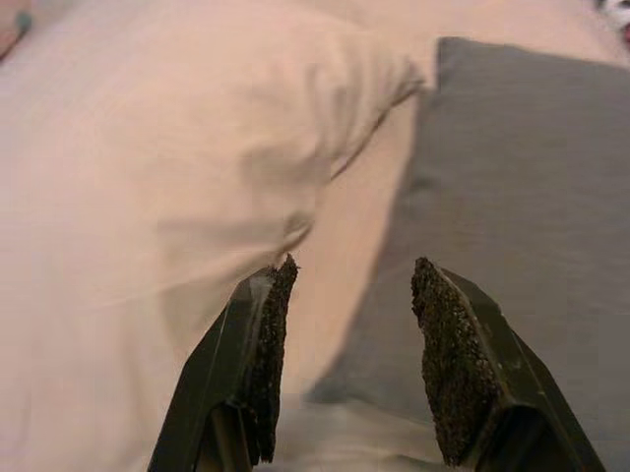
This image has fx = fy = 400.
Prompt: Pick the nearer of the point at x=352, y=109 and the point at x=234, y=120.
(1) the point at x=352, y=109 (2) the point at x=234, y=120
Response: 2

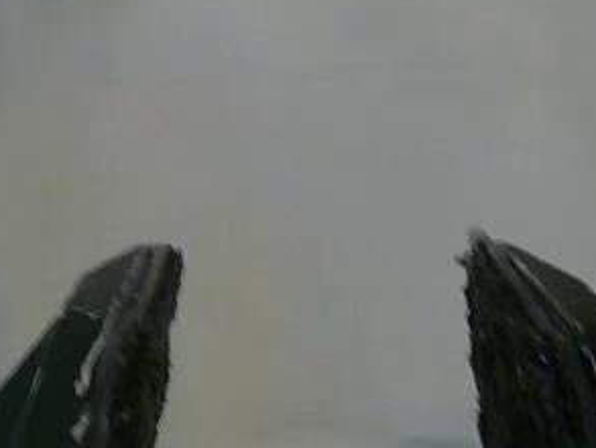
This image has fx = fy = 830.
Prompt: Pick the nearer of the point at x=118, y=157 and the point at x=503, y=263.
(1) the point at x=503, y=263 (2) the point at x=118, y=157
Response: 1

